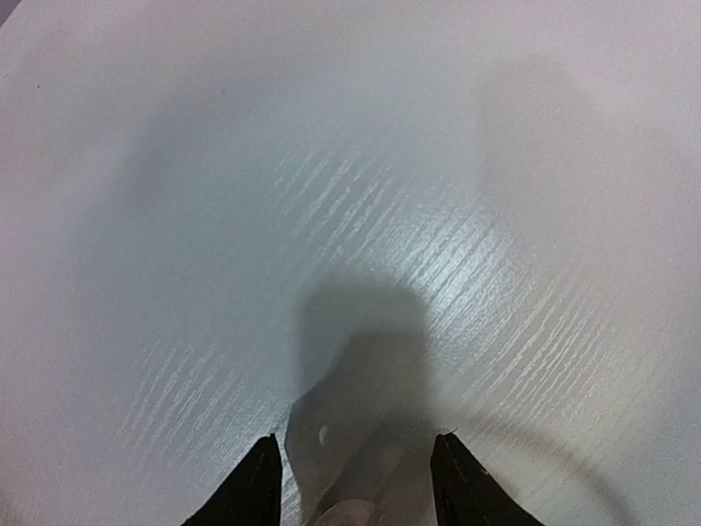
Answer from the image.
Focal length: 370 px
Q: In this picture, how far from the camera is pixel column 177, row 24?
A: It's 0.13 m away.
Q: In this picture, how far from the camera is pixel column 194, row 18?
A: It's 0.13 m away.
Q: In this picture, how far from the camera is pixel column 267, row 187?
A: It's 0.11 m away.
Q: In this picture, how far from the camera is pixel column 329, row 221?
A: It's 0.11 m away.
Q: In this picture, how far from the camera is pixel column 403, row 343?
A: It's 0.10 m away.
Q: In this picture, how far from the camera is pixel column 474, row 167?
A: It's 0.11 m away.
